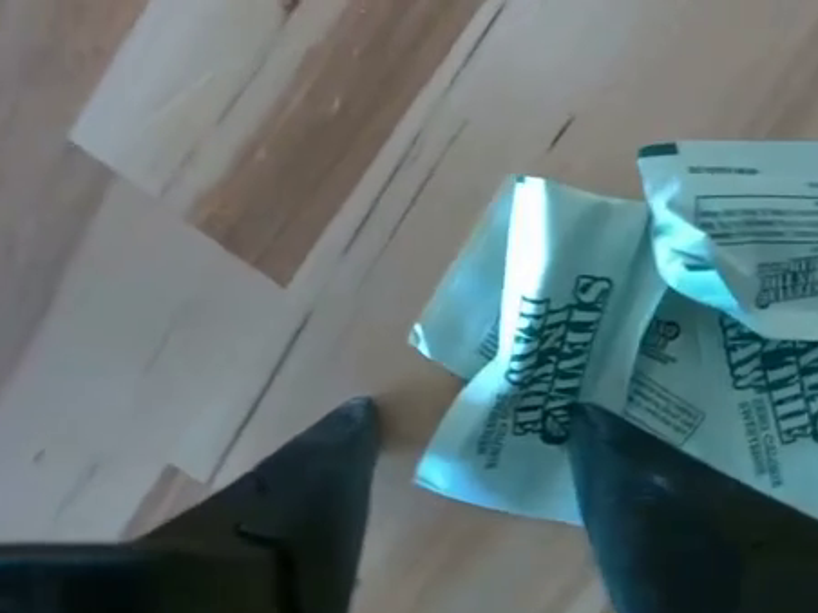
Of the left or right border of the picture, which does the pale green-and-white paper sweetener packet @ (741, 396) sit away from?
Answer:
left
Suppose the picture is shown in a mirror. Does the white packet @ (802, 225) then appear on the left?
Answer:
yes
To turn away from the pale green-and-white paper sweetener packet @ (741, 396), should the wrist camera pan right or left?
Answer:
left
